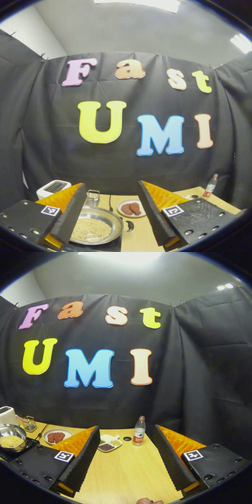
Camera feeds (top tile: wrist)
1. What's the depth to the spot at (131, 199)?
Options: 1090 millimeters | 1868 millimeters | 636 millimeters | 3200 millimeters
636 millimeters
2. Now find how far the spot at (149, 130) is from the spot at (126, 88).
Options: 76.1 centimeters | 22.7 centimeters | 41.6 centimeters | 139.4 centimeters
41.6 centimeters
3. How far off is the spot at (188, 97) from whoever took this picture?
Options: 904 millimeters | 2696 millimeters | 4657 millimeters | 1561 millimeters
904 millimeters
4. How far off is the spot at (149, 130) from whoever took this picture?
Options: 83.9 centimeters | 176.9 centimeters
83.9 centimeters
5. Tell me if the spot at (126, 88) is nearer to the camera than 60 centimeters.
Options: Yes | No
No
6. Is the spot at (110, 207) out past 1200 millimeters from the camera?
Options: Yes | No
No
